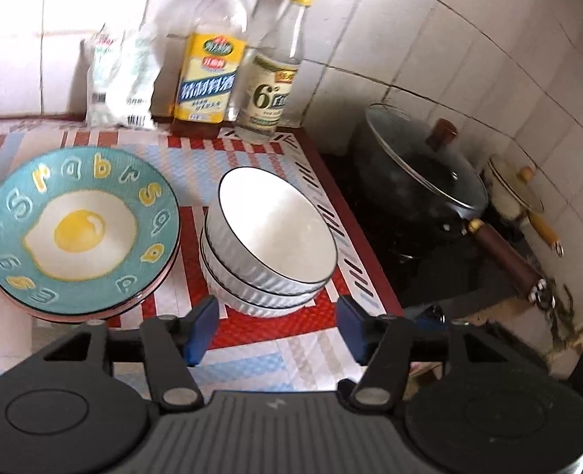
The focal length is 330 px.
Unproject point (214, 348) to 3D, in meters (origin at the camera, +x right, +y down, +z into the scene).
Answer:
(-0.069, 0.102, 0.281)

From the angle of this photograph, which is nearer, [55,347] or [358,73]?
[55,347]

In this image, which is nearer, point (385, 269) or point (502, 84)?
point (385, 269)

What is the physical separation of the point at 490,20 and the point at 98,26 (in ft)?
2.349

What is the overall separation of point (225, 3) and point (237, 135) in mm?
213

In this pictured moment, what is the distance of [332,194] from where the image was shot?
48.7 centimetres

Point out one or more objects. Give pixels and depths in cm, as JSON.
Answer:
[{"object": "fried-egg design", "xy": [80, 235], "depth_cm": 27.0}, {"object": "black lidded pan", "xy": [420, 183], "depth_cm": 40.6}, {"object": "white packet", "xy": [122, 77], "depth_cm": 36.1}, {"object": "small cream pot", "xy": [512, 192], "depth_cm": 64.5}]

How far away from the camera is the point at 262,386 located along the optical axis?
275 millimetres

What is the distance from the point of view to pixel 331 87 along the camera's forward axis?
21.09 inches

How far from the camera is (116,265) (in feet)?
0.886

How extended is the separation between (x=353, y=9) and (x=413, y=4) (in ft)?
0.385

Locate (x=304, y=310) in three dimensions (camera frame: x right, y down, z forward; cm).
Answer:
(1.4, 7.8, 34.4)

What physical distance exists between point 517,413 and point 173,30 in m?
0.496

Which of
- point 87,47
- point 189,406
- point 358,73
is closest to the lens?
point 189,406

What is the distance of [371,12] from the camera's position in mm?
429

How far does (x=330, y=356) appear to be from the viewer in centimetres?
32.0

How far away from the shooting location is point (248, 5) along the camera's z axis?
372mm

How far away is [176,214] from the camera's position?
0.977 feet
